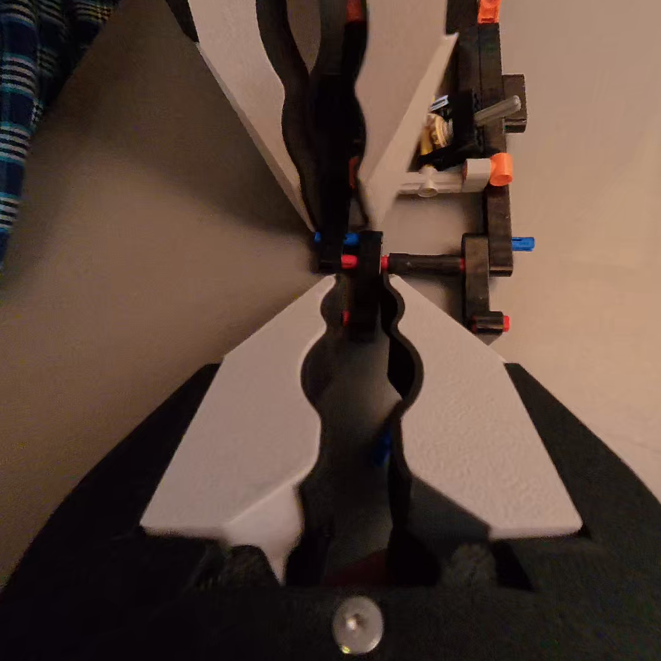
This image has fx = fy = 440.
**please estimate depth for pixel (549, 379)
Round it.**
around 14 centimetres

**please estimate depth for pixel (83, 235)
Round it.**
around 17 centimetres

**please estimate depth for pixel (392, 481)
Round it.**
around 8 centimetres

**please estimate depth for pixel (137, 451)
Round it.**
around 8 centimetres

